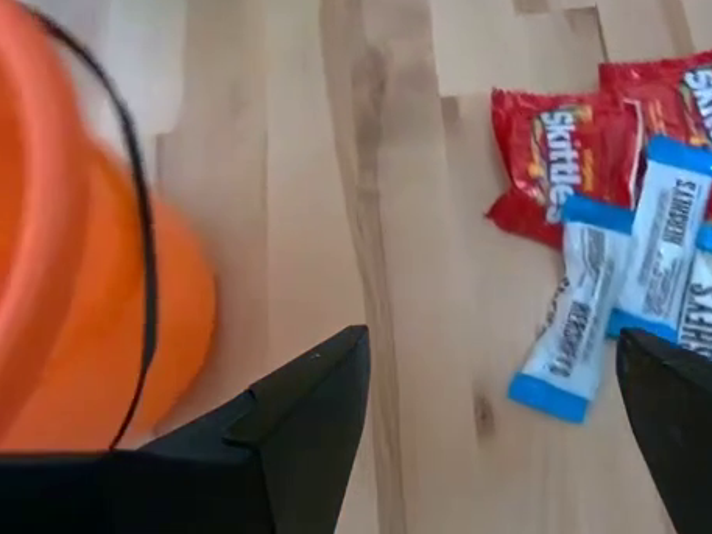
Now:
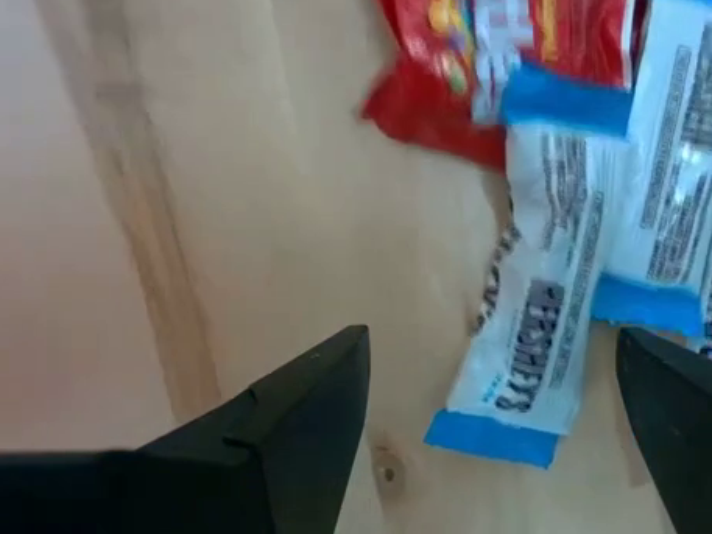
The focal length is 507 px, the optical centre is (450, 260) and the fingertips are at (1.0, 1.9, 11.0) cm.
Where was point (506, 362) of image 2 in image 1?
[556, 346]
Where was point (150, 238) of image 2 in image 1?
[369, 263]
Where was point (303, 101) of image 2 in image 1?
[457, 208]
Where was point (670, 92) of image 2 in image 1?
[656, 212]
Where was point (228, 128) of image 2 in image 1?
[417, 219]
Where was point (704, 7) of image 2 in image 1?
[677, 170]
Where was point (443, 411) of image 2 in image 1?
[519, 374]
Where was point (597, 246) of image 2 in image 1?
[609, 288]
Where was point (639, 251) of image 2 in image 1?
[637, 297]
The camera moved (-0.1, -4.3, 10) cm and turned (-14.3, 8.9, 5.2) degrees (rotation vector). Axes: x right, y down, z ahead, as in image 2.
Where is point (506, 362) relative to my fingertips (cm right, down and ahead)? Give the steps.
In image 1: (556, 346)
Lens distortion: small
Corrected for the turn = (556, 346) rotated by (14.3, -8.9, -5.2) degrees = (476, 212)
Parallax in y = 212 - 362 = -150 px
Pixels from centre = 212 - 260 = -48 px
Depth = (focal length · move down - pixels from centre · move ahead) / parallax = (507 · (-4.3) - (-48) · 10) / (-150) = (-2180.1 - (-480)) / (-150) = -1700.1 / (-150) = 11.3 cm
Right of the camera = (x - centre x) · depth / focal length = (506 - 450) · 11.3 / 507 = 1.2 cm
Down from the camera = (y - centre y) · depth / focal length = (362 - 260) · 11.3 / 507 = 2.3 cm
From the fingertips = (right, down, depth) - fingertips = (1.2, 2.3, 11.3) - (1.0, 1.9, 11.0) = (0.2, 0.4, 0.3) cm
Between the fingers? yes
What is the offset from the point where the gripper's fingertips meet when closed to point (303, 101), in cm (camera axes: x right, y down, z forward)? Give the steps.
In image 1: (457, 208)
Lens distortion: small
Corrected for the turn = (457, 208) rotated by (14.3, -8.9, -5.2) degrees = (364, 76)
Parallax in x = 364 - 303 = 61 px
Pixels from centre = 364 - 450 = -86 px
Depth = (focal length · move right - pixels from centre · move ahead) / parallax = (507 · (-0.1) - (-86) · 10) / 61 = (-50.7 - (-860)) / 61 = 809.3 / 61 = 13.3 cm
Right of the camera = (x - centre x) · depth / focal length = (303 - 450) · 13.3 / 507 = -3.9 cm
Down from the camera = (y - centre y) · depth / focal length = (101 - 260) · 13.3 / 507 = -4.2 cm
From the fingertips = (right, down, depth) - fingertips = (-3.9, -4.2, 13.3) - (1.0, 1.9, 11.0) = (-4.9, -6.1, 2.3) cm
Between the fingers? no
